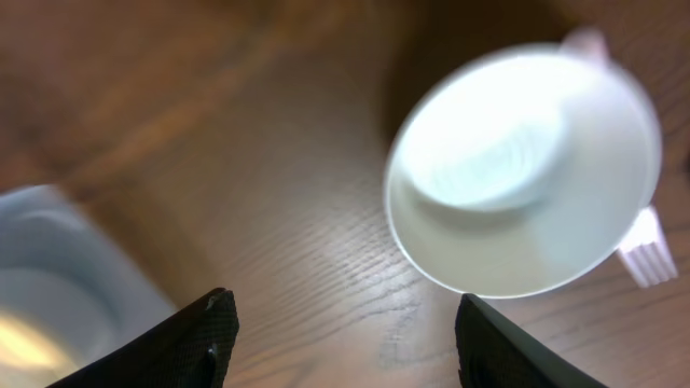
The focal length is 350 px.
> In the direction the fingers point, how far is the pink fork at [643, 248] ahead of the jaws? I need it in centimeters. A rough figure will do. Answer in JSON.
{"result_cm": 12}
> Camera view: the pink fork at [643, 248] left or right of the gripper? Answer in JSON.
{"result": "right"}
